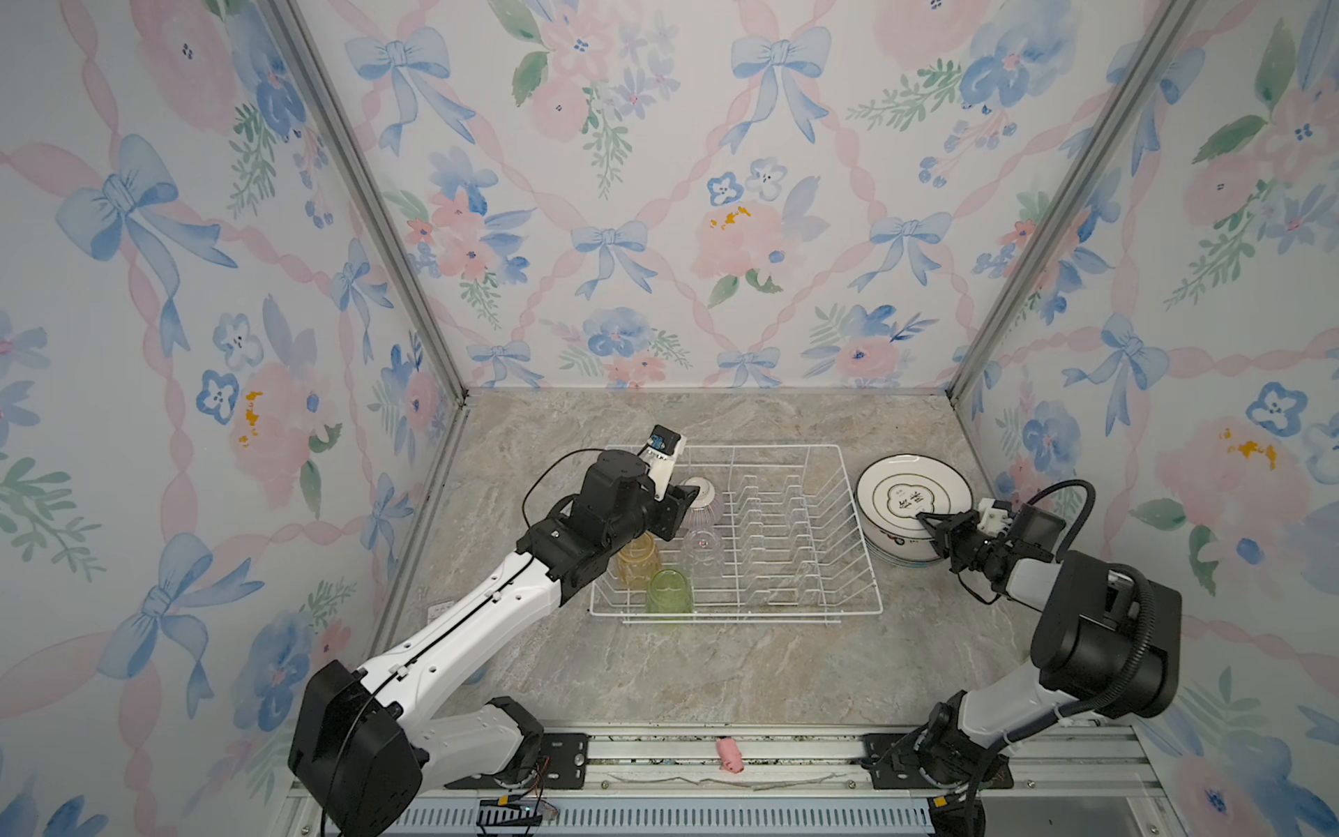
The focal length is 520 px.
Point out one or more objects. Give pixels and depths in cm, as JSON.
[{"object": "clear glass cup", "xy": [702, 549], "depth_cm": 85.4}]
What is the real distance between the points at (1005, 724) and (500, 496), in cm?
88.5
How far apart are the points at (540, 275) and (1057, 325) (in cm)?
98.3
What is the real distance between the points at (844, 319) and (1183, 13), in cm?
61.1
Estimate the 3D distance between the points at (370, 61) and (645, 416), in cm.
75.2
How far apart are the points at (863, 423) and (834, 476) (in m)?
0.263
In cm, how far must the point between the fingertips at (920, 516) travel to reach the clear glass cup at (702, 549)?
41.4
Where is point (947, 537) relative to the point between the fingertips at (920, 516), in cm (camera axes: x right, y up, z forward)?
-0.3, -2.0, -10.1
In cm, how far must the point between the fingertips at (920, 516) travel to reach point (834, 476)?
16.7
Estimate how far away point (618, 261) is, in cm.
101.7
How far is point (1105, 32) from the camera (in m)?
0.743
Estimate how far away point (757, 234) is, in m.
0.972
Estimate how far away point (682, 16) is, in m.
0.735
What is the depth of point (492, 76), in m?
0.777
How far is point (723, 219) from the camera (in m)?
0.950
